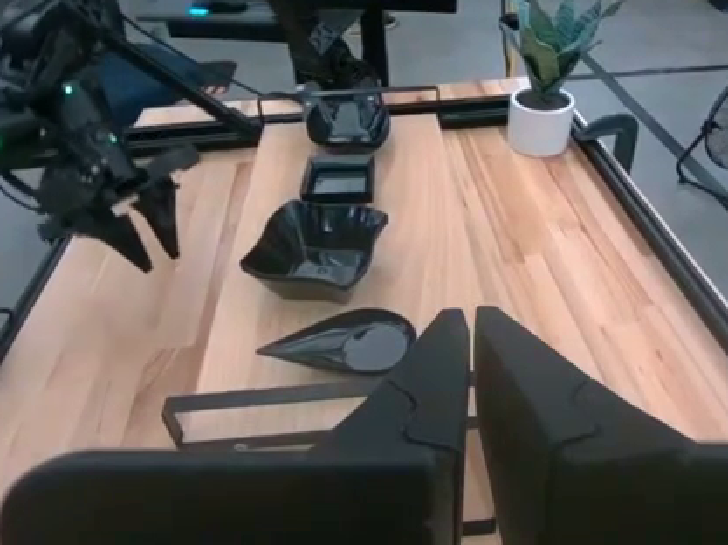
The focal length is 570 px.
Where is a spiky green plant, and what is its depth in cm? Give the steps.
Pixel: (552, 41)
Opposite edges: (538, 104), (560, 3)
Size in pixels = √((560 − 538)² + (104 − 3)²) = 103 px
True size ≈ 14.1 cm
Distance from the camera = focal length × true size ÷ size in pixels = 570 × 14.1 ÷ 103 = 78.0 cm
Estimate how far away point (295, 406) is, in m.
0.339
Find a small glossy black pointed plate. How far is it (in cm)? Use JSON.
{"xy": [358, 343], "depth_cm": 35.8}
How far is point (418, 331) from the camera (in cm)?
39.0
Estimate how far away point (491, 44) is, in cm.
326.3
